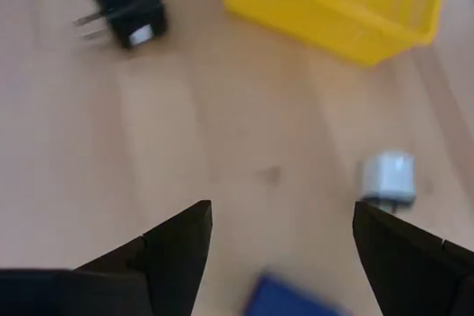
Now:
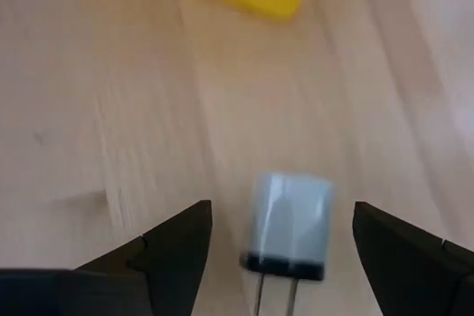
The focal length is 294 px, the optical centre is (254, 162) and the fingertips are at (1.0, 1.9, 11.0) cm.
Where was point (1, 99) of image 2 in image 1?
[209, 110]
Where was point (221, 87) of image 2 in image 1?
[335, 106]
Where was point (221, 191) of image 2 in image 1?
[343, 164]
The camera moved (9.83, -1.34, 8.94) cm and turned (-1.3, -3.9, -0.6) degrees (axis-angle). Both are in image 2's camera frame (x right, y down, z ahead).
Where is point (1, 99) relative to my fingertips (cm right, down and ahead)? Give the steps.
Match in image 1: (209, 110)
Lens distortion: small
With the camera's turn undone = (209, 110) rotated by (1.3, 3.9, 0.6) degrees = (230, 103)
Disparity in x = 230 - 1 = 229 px
Pixels from centre = 230 - 254 = -24 px
Depth = (focal length × move right - pixels from centre × move ahead) / disparity = (294 × 9.83 - (-24) × 8.94) / 229 = (2890.02 - (-214.56)) / 229 = 3104.58 / 229 = 13.6 cm
Right of the camera ≈ -11.9 cm
Down from the camera ≈ -3.0 cm
From the fingertips = (right, down, depth) - fingertips = (-11.9, -3.0, 13.6) - (1.0, 1.9, 11.0) = (-12.9, -4.9, 2.6) cm
Between the fingers? no
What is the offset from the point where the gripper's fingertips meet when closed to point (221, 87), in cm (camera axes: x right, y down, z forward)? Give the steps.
Match in image 1: (335, 106)
Lens distortion: small
With the camera's turn undone = (335, 106) rotated by (1.3, 3.9, 0.6) degrees = (358, 99)
Disparity in x = 358 - 221 = 137 px
Pixels from centre = 358 - 254 = 104 px
Depth = (focal length × move right - pixels from centre × move ahead) / disparity = (294 × 9.83 - 104 × 8.94) / 137 = (2890.02 - 929.76) / 137 = 1960.26 / 137 = 14.3 cm
Right of the camera = (x - centre x) × depth / focal length = (221 - 254) × 14.3 / 294 = -1.6 cm
Down from the camera = (y - centre y) × depth / focal length = (87 - 162) × 14.3 / 294 = -3.6 cm
From the fingertips = (right, down, depth) - fingertips = (-1.6, -3.6, 14.3) - (1.0, 1.9, 11.0) = (-2.6, -5.5, 3.3) cm
Between the fingers? no
